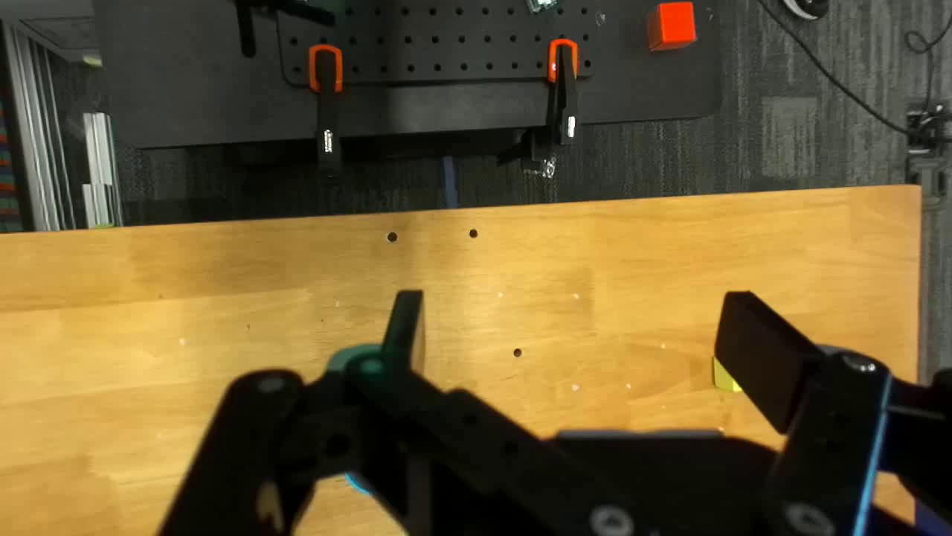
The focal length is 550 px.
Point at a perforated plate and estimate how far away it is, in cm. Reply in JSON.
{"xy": [411, 42], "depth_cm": 54.2}
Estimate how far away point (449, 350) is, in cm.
57.5
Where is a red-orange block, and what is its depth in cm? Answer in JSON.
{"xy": [672, 32], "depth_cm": 58.6}
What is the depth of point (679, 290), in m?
0.633
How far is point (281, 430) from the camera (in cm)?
9.4
